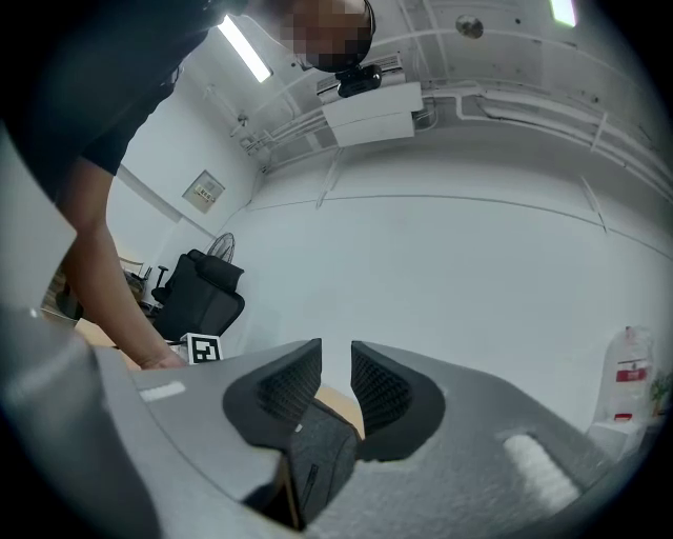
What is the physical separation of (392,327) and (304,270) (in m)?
0.72

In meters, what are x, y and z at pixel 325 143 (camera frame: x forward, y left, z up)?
(1.669, 0.146, 1.477)

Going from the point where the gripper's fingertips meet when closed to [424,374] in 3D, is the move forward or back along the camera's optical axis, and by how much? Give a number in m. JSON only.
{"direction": "back", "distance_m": 0.047}

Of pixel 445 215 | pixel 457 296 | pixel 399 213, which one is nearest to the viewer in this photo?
pixel 457 296

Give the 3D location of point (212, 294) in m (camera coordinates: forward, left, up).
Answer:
(0.788, 0.733, -0.176)

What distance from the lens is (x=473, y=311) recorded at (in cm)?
60.2

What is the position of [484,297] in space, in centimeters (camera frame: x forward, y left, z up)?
(60.1, -71.4, -16.0)

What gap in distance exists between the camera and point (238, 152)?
1.86m

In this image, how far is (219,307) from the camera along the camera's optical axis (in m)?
0.77

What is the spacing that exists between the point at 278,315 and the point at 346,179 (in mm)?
1371

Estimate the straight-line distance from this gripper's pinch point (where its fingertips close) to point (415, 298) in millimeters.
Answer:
776

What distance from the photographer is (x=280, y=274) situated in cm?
123.7

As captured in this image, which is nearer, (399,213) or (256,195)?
(399,213)

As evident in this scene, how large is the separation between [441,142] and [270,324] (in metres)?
2.23

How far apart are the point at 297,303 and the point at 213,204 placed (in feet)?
7.08

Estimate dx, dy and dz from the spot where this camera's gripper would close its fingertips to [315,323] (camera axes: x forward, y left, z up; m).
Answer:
(0.812, 0.122, -0.304)

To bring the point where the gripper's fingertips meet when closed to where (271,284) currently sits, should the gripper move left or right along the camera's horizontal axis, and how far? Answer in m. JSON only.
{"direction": "left", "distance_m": 0.523}

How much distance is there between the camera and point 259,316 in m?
1.14

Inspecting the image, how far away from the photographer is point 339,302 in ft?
3.03

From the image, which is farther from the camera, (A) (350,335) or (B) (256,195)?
(B) (256,195)

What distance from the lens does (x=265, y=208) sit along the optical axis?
1882mm

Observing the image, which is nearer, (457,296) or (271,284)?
(457,296)

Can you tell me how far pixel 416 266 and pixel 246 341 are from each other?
1315 millimetres

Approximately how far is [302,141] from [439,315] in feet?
7.41

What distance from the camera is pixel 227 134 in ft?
5.55

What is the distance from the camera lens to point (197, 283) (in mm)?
765

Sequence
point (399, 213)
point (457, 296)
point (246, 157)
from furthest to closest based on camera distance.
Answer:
point (246, 157) → point (399, 213) → point (457, 296)
